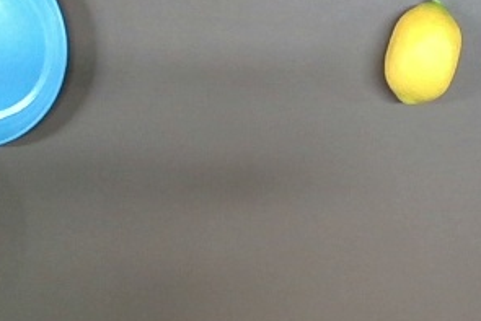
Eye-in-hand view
Tell me how wide the lemon @ (423, 51) is. -> 0.059 metres
What depth does the camera see the lemon @ (423, 51) at? -> 0.514 metres
